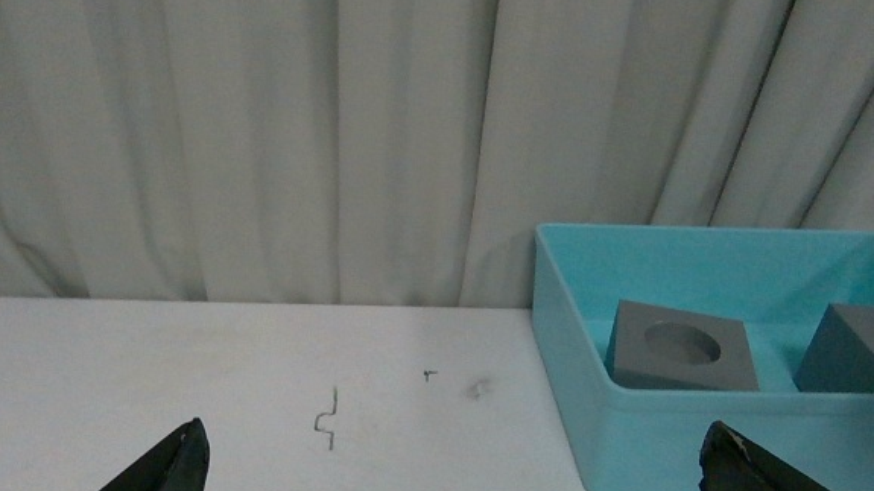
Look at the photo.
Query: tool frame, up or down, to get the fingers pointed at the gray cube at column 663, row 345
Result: down
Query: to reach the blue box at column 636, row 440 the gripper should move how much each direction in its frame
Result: 14.6 cm to the right / 19.2 cm down / 20.3 cm forward
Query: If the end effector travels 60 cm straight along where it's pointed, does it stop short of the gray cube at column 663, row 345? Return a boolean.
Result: false
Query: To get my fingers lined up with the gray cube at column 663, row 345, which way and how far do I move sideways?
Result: 19.0 cm to the right
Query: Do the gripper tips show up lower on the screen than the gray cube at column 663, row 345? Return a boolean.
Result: true
